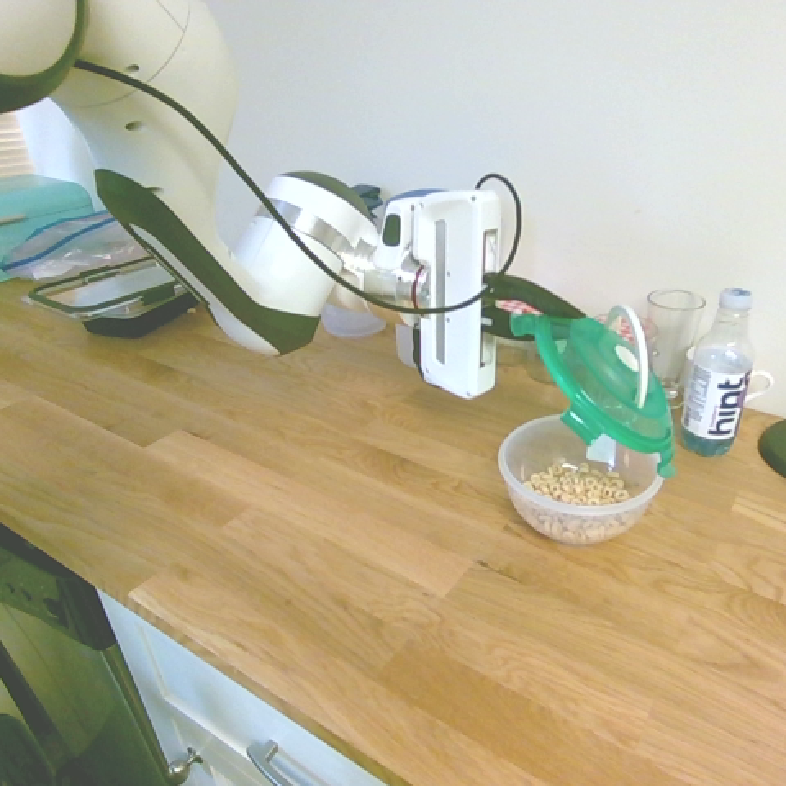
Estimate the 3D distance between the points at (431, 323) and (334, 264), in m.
0.108
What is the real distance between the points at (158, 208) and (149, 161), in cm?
3.3
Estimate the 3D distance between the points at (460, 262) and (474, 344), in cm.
7.8
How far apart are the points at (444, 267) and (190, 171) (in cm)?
23.8
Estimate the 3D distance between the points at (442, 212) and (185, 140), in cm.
23.0
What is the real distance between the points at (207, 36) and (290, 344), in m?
0.266
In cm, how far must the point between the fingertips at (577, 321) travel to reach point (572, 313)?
1.4
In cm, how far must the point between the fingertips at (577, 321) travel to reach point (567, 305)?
1.7
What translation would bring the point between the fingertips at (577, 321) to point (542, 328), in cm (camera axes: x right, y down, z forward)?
-2.9, 0.5, 1.1
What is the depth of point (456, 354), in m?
0.623
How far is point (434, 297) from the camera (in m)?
0.620
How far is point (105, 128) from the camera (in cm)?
38.7
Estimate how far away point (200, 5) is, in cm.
39.1
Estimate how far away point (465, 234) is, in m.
0.570
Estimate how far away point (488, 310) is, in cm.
59.0
